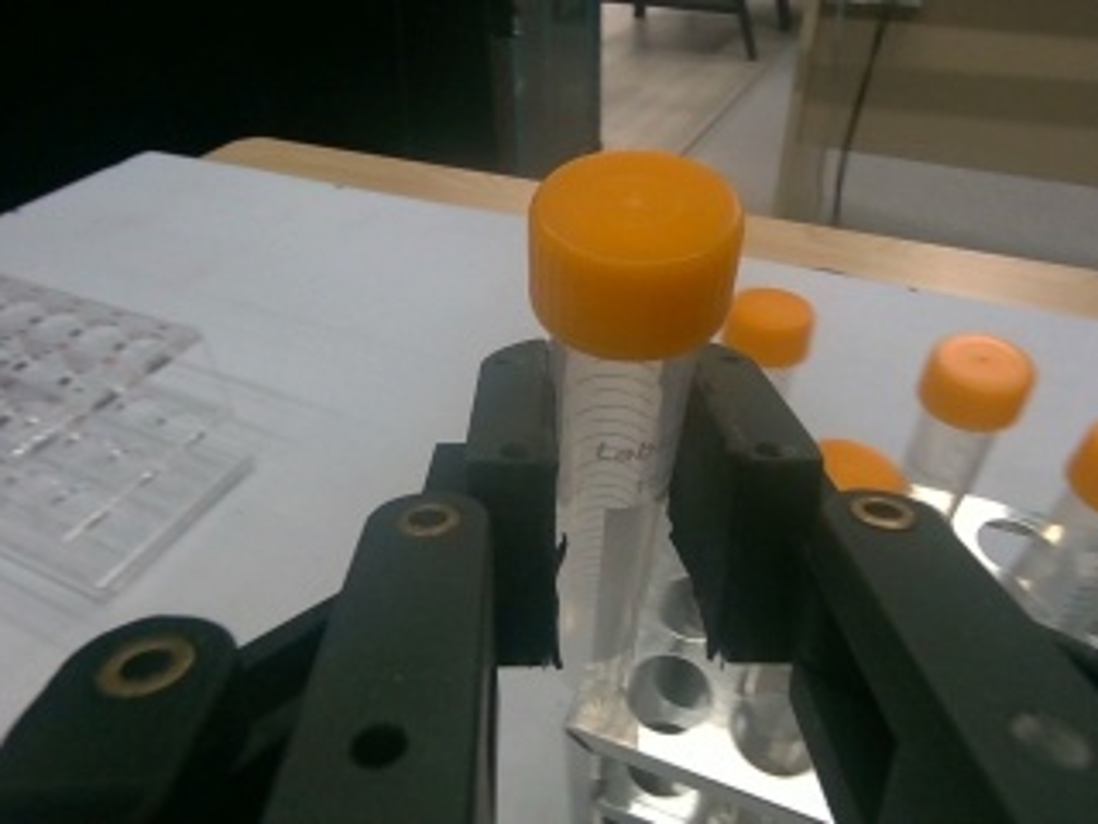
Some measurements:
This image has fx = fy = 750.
Give your best guess for how wide the orange cap at 636,214 is.
A. 3.6 cm
B. 1.7 cm
Answer:
B
How far from the camera would you say the orange cap at 636,214 is?
A. 6.1 cm
B. 2.9 cm
C. 1.4 cm
D. 12.8 cm
Answer:
A
